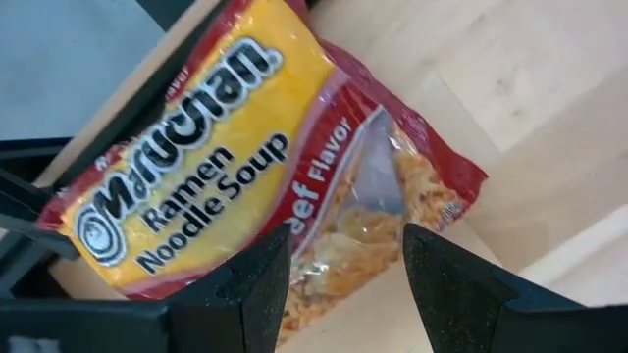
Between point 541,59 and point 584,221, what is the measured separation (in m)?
0.070

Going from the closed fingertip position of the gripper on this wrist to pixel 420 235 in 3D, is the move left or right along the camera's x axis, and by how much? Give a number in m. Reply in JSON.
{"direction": "right", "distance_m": 0.020}

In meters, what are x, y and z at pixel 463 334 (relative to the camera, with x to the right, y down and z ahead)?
(0.032, 0.034, 0.070)

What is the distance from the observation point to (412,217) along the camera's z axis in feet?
0.396

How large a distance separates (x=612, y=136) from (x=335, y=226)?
0.118m

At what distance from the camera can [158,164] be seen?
0.105m

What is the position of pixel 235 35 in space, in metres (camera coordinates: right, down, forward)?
(-0.026, -0.046, 0.100)

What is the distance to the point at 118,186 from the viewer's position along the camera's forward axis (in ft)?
0.356

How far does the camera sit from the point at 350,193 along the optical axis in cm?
11.5

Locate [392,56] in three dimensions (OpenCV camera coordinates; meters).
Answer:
(0.031, -0.052, 0.132)

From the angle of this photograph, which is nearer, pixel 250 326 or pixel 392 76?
pixel 250 326

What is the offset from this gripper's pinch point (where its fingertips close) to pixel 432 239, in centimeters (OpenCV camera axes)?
(2.3, -0.2, -1.9)

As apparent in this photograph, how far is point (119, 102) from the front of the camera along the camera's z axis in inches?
5.61

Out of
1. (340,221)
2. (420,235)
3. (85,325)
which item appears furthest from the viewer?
(340,221)

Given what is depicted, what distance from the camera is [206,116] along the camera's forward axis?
10.2 centimetres

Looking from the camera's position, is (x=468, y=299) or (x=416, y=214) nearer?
(x=468, y=299)

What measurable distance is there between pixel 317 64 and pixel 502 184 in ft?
0.310

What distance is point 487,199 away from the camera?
137 millimetres

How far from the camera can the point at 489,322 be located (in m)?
0.061

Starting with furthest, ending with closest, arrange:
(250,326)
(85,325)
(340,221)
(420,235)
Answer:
(340,221) → (420,235) → (250,326) → (85,325)

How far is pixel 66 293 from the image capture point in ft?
0.567

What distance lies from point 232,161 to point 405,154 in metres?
0.061

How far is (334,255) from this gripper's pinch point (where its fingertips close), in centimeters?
1.5

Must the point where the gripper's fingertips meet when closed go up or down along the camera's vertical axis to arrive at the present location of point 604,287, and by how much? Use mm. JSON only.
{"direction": "down", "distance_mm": 28}

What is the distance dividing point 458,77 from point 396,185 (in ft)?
0.179
